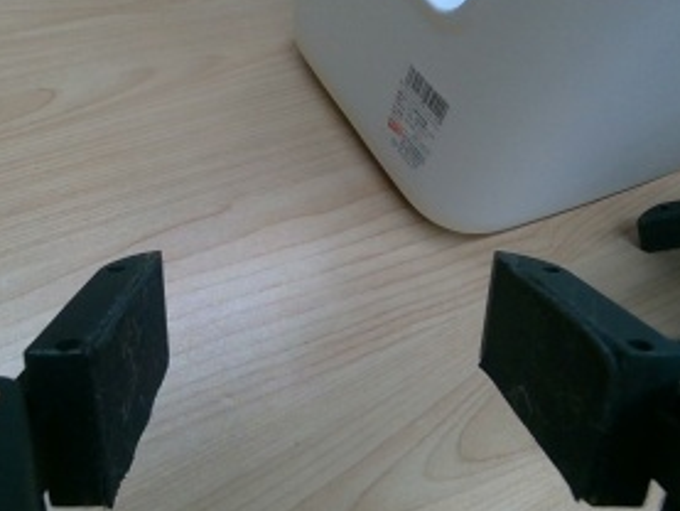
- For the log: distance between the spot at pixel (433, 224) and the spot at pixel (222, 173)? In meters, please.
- 0.098 m
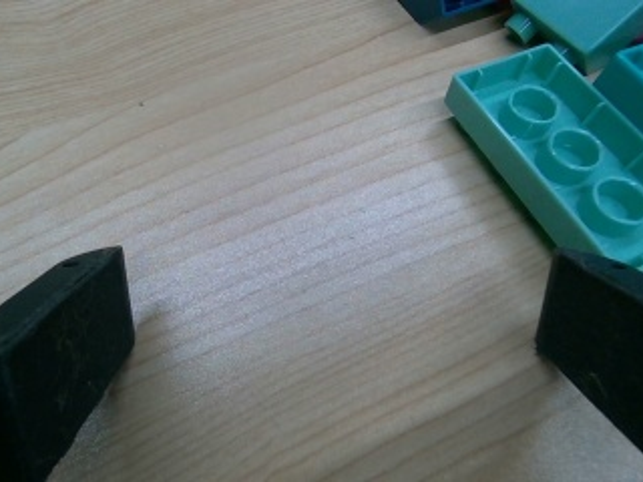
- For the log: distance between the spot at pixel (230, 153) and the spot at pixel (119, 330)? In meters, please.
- 0.059 m
